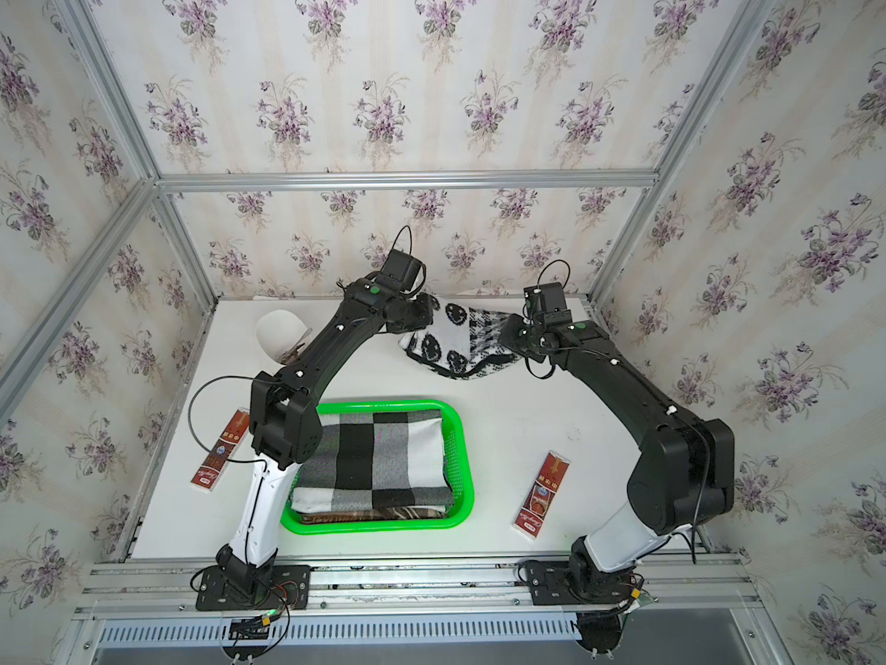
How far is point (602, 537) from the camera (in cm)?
62.2
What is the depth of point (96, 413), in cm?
79.6
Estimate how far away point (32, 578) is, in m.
0.651
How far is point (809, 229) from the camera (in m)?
0.659
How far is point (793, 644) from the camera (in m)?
0.684
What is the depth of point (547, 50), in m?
0.801
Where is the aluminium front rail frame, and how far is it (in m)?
(707, 600), 0.744 m
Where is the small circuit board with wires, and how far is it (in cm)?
(257, 628), 72.7 cm
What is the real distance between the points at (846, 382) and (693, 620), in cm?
47.5
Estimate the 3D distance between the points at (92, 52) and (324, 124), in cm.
43.7
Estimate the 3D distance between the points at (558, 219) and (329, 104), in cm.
64.8
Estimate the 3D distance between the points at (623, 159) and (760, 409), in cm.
60.3
